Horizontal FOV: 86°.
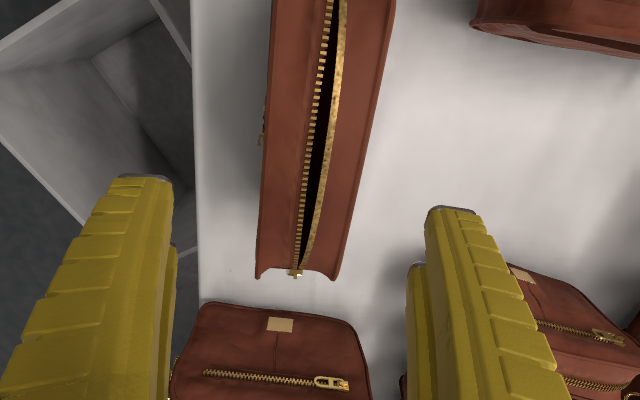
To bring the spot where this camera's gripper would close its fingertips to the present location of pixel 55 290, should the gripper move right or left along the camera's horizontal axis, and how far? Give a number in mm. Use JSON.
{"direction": "left", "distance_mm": 49}

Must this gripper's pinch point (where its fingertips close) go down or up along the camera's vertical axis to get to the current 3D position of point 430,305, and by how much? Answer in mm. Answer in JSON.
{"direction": "down", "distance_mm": 24}

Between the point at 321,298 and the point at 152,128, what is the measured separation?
88.9 cm

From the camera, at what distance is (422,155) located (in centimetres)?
31.8

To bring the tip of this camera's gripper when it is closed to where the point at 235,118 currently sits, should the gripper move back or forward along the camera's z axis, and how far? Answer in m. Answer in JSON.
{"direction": "forward", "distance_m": 0.150}

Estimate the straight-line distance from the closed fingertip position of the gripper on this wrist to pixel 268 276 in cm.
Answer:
24.8

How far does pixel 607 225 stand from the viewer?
365 millimetres

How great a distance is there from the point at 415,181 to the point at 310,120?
184 millimetres

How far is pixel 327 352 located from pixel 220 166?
22.2 centimetres

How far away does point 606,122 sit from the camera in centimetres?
31.1

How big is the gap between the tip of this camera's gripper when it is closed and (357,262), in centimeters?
24.0

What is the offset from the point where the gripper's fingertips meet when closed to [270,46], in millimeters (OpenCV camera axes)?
(-15, -87, 13)

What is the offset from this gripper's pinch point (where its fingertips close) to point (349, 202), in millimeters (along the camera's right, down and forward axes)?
(26, -15, 56)

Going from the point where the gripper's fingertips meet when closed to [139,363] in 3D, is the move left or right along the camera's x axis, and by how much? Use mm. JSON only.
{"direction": "left", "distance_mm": 26}

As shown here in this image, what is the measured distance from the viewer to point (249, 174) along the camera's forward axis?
0.320 metres

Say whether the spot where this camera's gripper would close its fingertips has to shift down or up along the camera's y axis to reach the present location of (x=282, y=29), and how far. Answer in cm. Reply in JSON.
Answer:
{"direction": "up", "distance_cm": 9.5}

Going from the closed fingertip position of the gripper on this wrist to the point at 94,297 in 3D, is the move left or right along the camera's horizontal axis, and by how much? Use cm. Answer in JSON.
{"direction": "left", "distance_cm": 4.1}

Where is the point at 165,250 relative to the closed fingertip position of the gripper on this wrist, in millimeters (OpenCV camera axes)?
(-39, -1, -41)

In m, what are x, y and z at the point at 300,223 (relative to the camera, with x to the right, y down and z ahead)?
(-0.012, 0.014, 0.204)

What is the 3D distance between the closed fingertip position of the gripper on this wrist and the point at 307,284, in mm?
253
